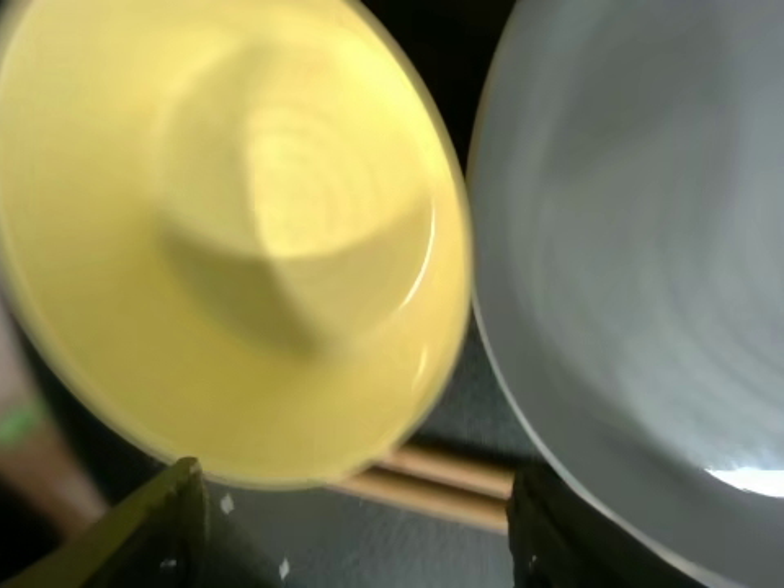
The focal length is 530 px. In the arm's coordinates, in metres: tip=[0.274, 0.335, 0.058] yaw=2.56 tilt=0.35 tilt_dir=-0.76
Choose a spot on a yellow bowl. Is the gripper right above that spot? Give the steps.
Yellow bowl: at (226, 213)
Going straight down, the gripper lands at: (395, 408)
Offset right in the image ≈ -0.064 m
Offset up in the image ≈ 0.032 m
Image right, in the arm's axes = (cos(yaw), sin(yaw)) = (cos(2.56), sin(2.56)) = (-0.836, 0.549)
Image up, in the arm's axes = (-sin(yaw), cos(yaw)) = (-0.549, -0.836)
Move = offset right × image right + offset up × image up = -0.064 × (-0.836, 0.549) + 0.032 × (-0.549, -0.836) = (0.036, -0.062) m
New position = tip + move = (0.274, 0.335) + (0.036, -0.062) = (0.310, 0.273) m
Length of the move = √(0.036² + (-0.062)²) = 0.072 m
Lined up (within 0.02 m)? 0.072 ≥ 0.02, so no
